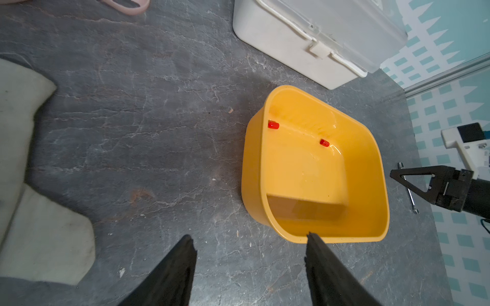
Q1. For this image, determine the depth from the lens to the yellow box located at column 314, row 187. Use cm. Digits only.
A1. 28.0

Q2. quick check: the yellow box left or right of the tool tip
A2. right

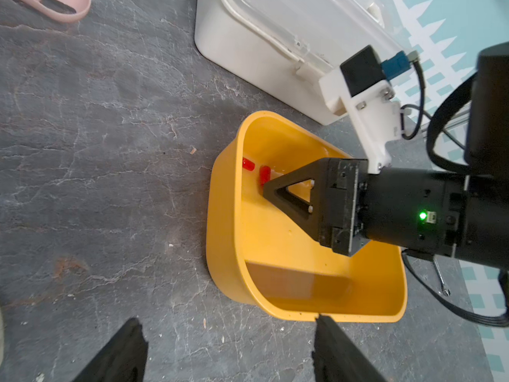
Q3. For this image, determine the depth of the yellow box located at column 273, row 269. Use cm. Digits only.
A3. 26.6

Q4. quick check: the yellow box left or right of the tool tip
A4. right

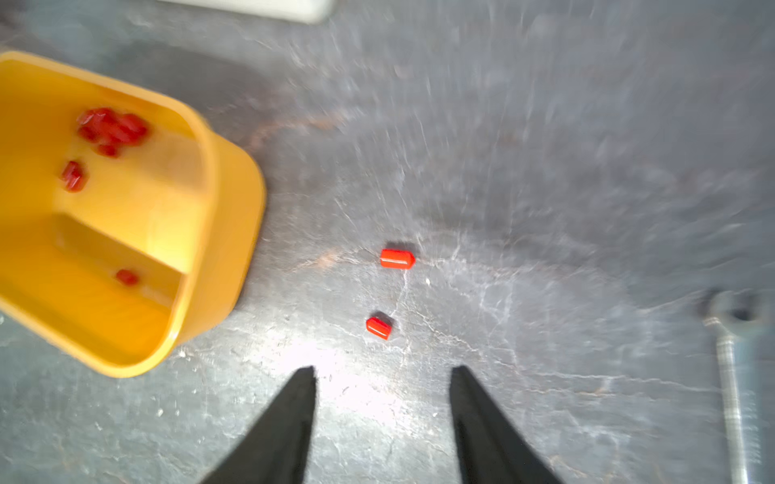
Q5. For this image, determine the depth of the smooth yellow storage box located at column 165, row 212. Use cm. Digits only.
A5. 24.0

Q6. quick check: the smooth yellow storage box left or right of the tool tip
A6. left

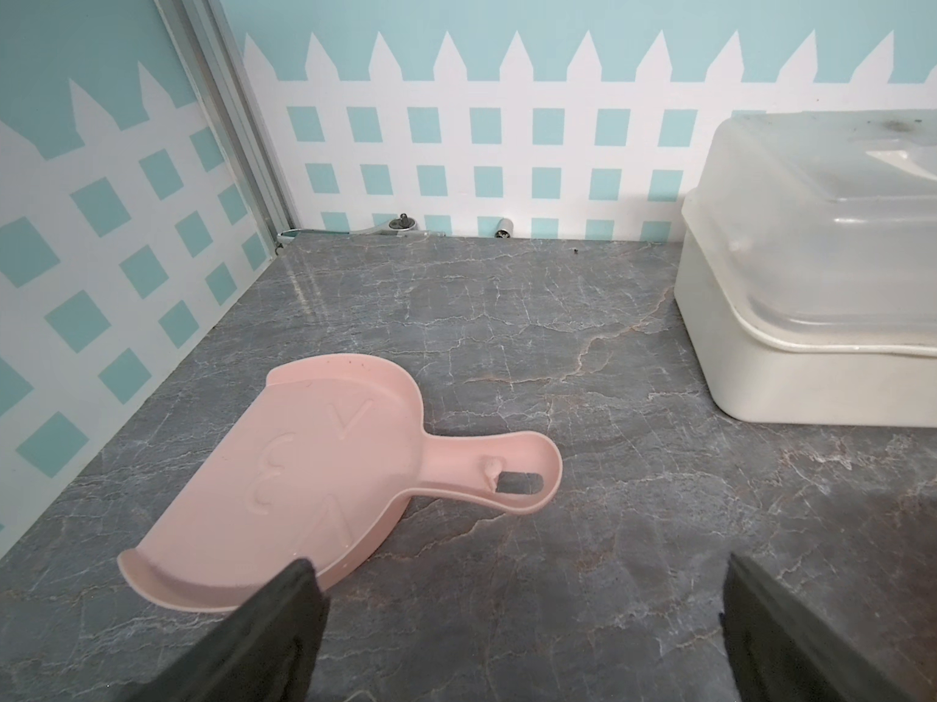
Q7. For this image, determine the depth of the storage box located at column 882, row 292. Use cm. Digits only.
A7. 18.5

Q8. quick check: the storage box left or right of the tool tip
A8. right

